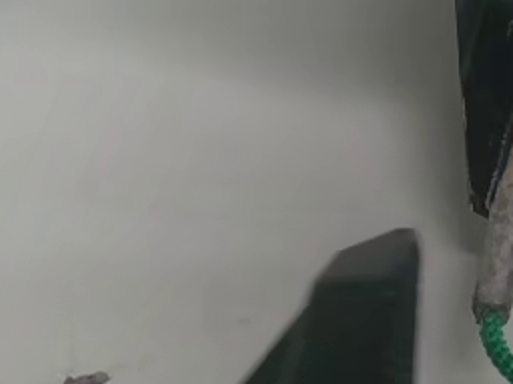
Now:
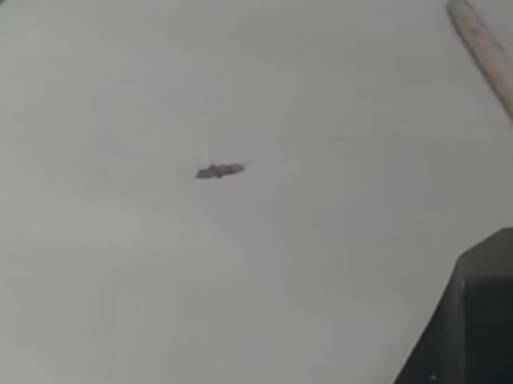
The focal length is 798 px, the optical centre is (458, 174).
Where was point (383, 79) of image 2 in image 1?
[267, 232]
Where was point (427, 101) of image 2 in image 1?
[322, 255]
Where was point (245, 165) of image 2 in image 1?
[109, 372]
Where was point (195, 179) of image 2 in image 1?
out of view
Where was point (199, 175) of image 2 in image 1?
out of view
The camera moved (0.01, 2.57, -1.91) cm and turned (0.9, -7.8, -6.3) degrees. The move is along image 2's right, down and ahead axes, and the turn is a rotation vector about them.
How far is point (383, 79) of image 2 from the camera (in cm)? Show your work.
Match in image 1: (267, 232)
Lens distortion: small
Without the rotation = (267, 232) rotated by (-0.9, 7.8, 6.3) degrees = (373, 228)
Parallax in y = 228 − 79 = 149 px
Pixels from centre = 228 − 174 = 54 px
Depth = (focal length × move down − pixels from centre × move ahead) / parallax = (798 × 2.57 − 54 × (-1.91)) / 149 = (2050.86 − (-103.14)) / 149 = 2154 / 149 = 14.5 cm
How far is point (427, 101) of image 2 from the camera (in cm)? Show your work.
Match in image 1: (322, 255)
Lens distortion: small
Without the rotation = (322, 255) rotated by (-0.9, 7.8, 6.3) degrees = (423, 257)
Parallax in y = 257 − 101 = 156 px
Pixels from centre = 257 − 174 = 83 px
Depth = (focal length × move down − pixels from centre × move ahead) / parallax = (798 × 2.57 − 83 × (-1.91)) / 156 = (2050.86 − (-158.53)) / 156 = 2209.39 / 156 = 14.2 cm
